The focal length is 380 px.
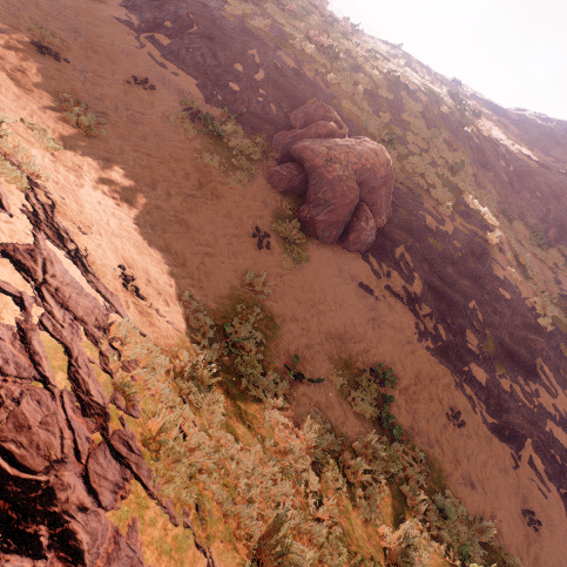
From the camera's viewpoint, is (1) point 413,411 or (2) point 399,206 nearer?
(1) point 413,411

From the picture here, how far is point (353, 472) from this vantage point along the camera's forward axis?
20.6 feet

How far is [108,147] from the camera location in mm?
7941

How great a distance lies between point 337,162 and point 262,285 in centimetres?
484

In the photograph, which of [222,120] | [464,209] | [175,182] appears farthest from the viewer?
[464,209]

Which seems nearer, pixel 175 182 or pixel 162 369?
pixel 162 369

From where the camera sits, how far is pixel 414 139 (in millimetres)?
17145

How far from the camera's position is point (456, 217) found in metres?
14.5

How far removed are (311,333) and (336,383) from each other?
1218 millimetres

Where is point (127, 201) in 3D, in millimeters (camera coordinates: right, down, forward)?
(-2939, -1574, 7140)

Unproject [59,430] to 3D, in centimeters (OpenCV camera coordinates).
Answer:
(-147, 96, 260)

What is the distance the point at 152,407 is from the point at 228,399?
1.67 metres

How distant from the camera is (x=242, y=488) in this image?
13.8 ft

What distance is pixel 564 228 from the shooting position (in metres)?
21.5

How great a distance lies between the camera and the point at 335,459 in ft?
20.7

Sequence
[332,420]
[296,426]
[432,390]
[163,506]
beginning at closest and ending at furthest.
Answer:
[163,506] < [296,426] < [332,420] < [432,390]

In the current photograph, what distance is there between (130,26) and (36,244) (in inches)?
498

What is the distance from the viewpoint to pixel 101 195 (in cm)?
658

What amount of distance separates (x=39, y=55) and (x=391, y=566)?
39.5 feet

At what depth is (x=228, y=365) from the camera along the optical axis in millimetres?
5883

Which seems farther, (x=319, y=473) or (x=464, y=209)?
(x=464, y=209)

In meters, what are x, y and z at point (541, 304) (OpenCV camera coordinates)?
(9.38, 0.74, 13.34)

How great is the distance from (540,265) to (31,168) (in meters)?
20.6
